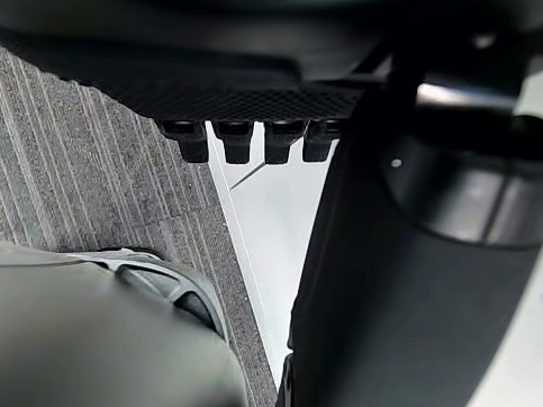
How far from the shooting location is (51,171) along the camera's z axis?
1.703ft

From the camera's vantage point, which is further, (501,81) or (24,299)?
(24,299)

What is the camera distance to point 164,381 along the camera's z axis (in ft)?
0.248

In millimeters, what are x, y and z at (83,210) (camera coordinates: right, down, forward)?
(-298, 12, 528)

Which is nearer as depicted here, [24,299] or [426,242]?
[426,242]

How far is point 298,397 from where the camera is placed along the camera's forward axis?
0.066m

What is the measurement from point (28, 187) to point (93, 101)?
0.550ft

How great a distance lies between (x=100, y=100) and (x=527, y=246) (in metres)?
0.613

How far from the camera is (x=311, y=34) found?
0.153 ft

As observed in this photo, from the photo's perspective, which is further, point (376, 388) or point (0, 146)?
point (0, 146)

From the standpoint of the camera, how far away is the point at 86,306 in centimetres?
8.5

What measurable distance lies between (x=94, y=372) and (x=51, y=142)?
1.861ft

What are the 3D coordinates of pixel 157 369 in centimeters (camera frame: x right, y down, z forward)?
(-2.7, 4.0, 7.9)

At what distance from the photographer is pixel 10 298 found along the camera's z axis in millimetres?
74

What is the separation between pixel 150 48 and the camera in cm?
4.8

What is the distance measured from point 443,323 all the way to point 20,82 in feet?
2.166

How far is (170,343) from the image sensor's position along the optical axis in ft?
0.322

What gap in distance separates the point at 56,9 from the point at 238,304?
60.4 centimetres

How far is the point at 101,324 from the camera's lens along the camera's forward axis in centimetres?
8.1

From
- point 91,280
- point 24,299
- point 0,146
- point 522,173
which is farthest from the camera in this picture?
point 0,146

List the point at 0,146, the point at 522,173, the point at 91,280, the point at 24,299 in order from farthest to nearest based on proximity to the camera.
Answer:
the point at 0,146
the point at 91,280
the point at 24,299
the point at 522,173

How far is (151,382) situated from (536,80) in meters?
0.140

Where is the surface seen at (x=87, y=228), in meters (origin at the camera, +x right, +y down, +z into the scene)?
(-0.293, 0.041, 0.529)
